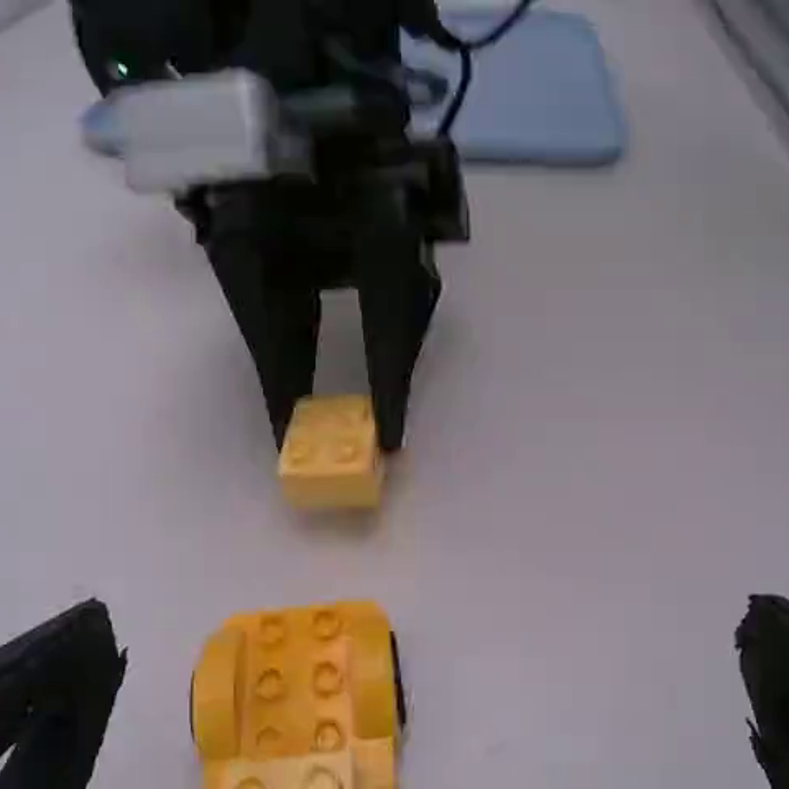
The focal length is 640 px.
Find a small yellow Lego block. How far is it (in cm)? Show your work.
Position in the image: (332, 469)
Edge pixels: (330, 398), (330, 507)
Span in pixels = 507 - 398 = 109 px
Real span ≈ 3.9 cm
Distance = focal length · real span / span in pixels = 640 · 3.9 / 109 = 22.9 cm
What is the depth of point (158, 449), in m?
0.271
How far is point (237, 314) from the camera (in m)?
0.223
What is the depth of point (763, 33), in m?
0.559
